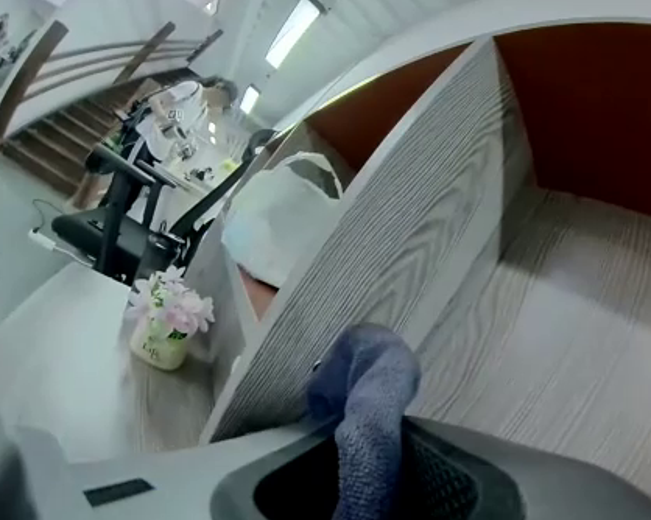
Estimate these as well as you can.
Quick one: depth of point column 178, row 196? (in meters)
Depth: 1.270 meters.
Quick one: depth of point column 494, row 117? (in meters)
Depth: 0.110 meters.
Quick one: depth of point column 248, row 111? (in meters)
Depth: 3.746 meters.
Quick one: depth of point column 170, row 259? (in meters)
Depth: 0.591 meters.
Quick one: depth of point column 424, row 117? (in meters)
Depth: 0.093 meters.
